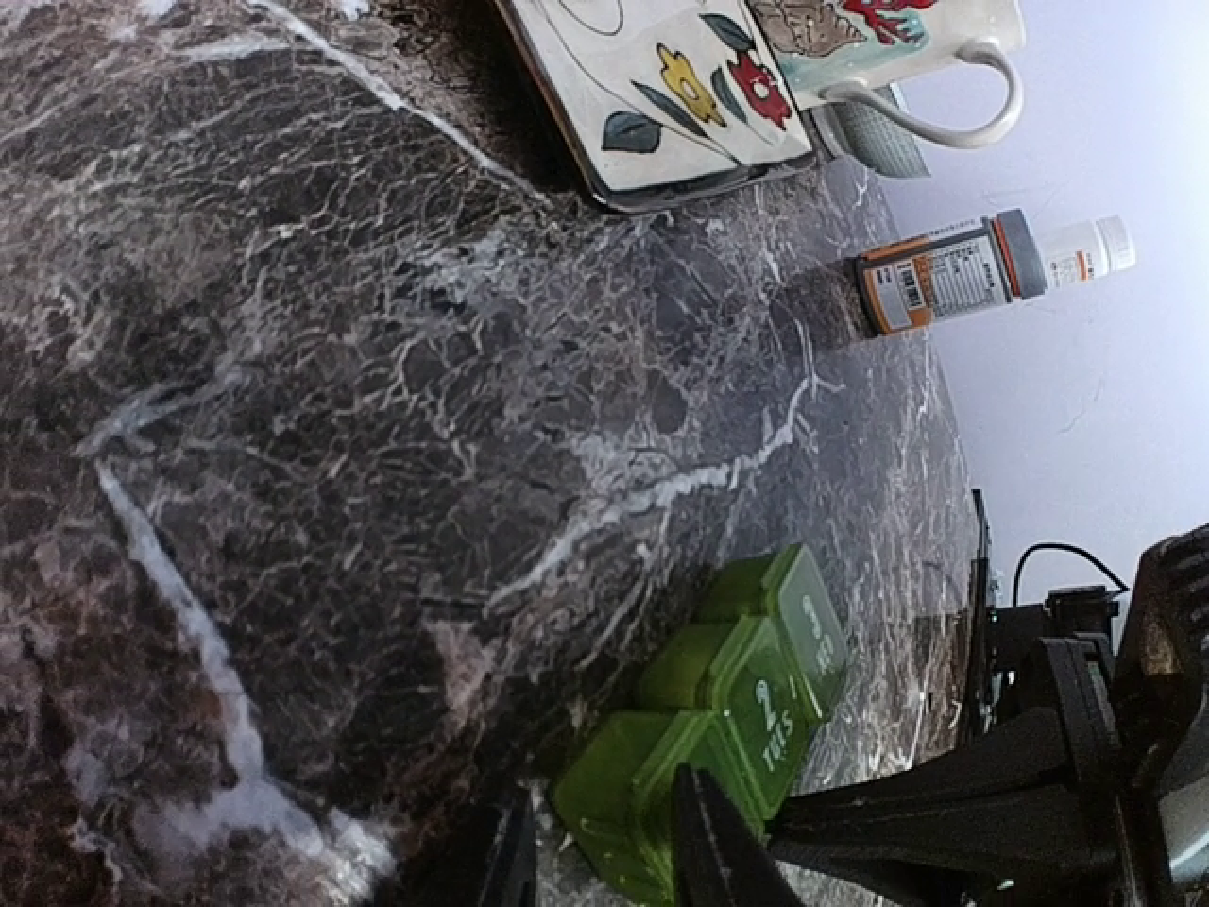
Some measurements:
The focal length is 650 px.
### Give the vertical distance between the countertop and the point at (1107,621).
Its height is 0.128 m.

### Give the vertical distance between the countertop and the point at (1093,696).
Its height is 0.094 m.

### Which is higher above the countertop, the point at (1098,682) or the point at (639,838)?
The point at (1098,682) is higher.

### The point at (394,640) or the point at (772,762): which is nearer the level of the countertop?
It's the point at (394,640).

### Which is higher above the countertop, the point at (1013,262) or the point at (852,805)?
The point at (1013,262) is higher.

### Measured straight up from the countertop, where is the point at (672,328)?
Its height is 0.000 m.

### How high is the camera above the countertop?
It's 0.084 m up.

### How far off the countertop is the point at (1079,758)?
Its height is 0.089 m.

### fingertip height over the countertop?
I'd estimate 0.018 m.

